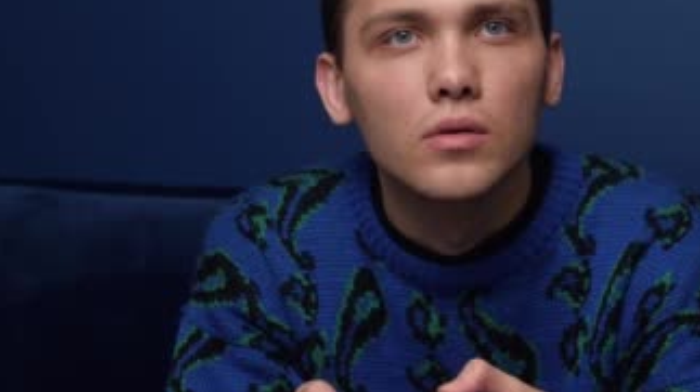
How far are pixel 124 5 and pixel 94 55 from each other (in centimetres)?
13

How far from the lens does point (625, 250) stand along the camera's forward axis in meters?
1.09

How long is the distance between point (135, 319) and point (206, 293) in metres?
0.45

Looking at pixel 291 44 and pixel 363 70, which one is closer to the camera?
pixel 363 70

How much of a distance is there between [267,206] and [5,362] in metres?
0.60

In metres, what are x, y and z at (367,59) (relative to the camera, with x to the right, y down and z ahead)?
(0.02, -0.12, 1.05)

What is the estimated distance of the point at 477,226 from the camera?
1103 mm

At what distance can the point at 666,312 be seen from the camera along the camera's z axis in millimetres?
1046

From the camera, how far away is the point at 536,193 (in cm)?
113

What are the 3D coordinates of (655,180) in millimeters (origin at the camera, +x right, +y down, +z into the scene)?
(289, -14, 1151)

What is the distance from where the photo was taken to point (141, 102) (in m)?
2.65

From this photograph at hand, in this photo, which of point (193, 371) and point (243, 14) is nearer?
point (193, 371)

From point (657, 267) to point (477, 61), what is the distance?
0.24m

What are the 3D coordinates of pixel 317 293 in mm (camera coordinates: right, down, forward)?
(-30, 90, 1147)

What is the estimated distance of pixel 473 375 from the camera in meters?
0.73

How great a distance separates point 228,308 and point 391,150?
0.76 ft

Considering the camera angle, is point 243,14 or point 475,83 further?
point 243,14

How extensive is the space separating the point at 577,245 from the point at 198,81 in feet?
5.32

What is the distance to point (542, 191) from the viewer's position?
1135 millimetres

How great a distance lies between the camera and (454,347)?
1114mm

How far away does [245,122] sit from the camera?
2595mm
